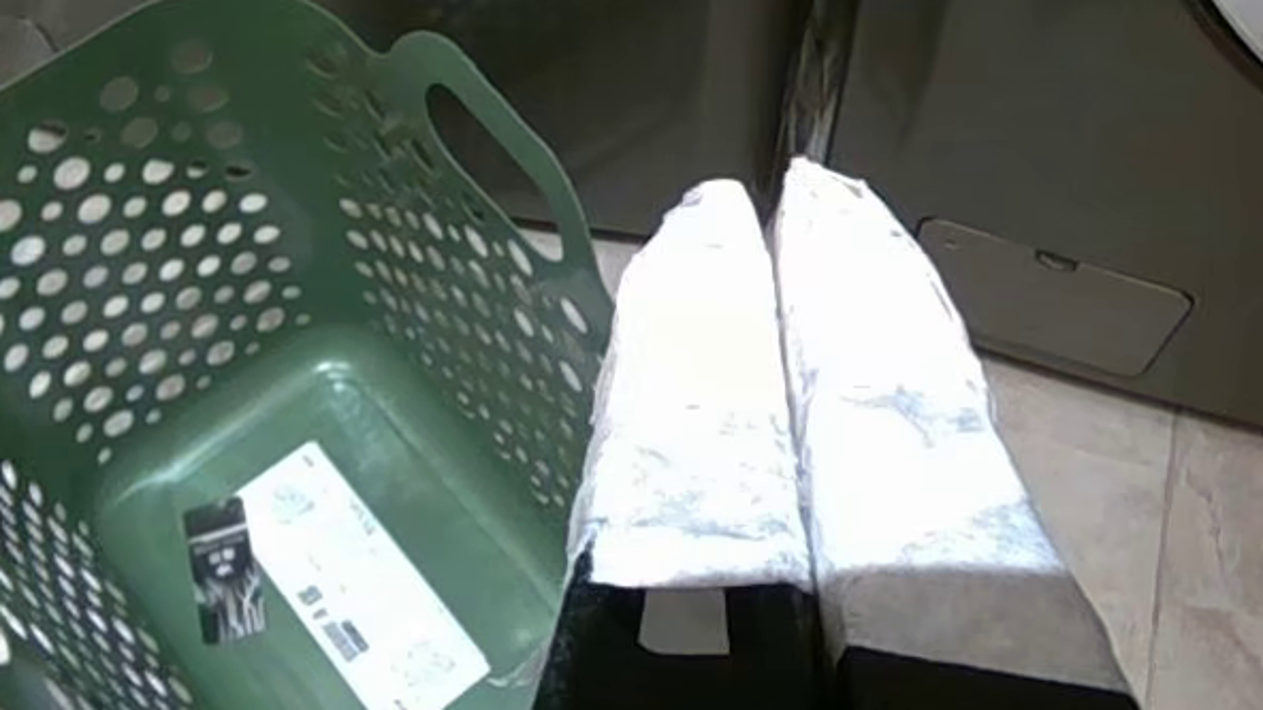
Input: So how far away from us is the white sticker at pixel x=397, y=647 in this picture?
Output: 834 mm.
Input: Jaw opening for the white sticker at pixel x=397, y=647?
Output: 71 mm.
Input: What's the biggest dimension of the white sticker at pixel x=397, y=647?
Output: 193 mm.
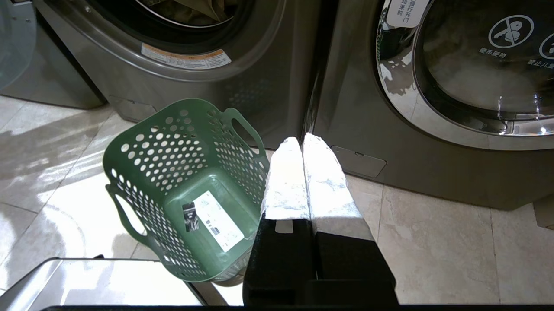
Input: So how far away from us is the white sticker at pixel x=226, y=232 in this picture?
Output: 834 mm.
